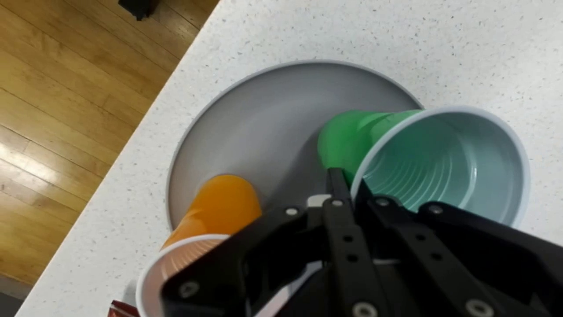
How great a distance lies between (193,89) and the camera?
0.874ft

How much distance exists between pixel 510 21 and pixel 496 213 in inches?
8.00

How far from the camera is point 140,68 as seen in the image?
41.33 inches

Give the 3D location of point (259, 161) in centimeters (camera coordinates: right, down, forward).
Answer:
(-2.3, 0.6, 29.4)

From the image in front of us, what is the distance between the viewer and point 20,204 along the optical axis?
1.17m

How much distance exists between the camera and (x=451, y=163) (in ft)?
0.63

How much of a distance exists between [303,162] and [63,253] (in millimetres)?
246

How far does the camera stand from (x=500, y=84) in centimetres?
30.1

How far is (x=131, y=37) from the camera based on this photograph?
1.01 meters

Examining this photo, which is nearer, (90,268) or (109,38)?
(90,268)

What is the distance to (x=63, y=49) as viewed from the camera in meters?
1.00

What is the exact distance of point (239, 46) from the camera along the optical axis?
10.18 inches

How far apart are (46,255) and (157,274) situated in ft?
4.56

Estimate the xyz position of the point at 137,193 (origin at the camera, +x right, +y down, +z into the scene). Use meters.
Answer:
(-0.135, 0.035, 0.293)

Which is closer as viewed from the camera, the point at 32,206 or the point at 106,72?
the point at 106,72

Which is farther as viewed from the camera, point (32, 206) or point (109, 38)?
point (32, 206)

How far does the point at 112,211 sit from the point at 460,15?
1.158 ft
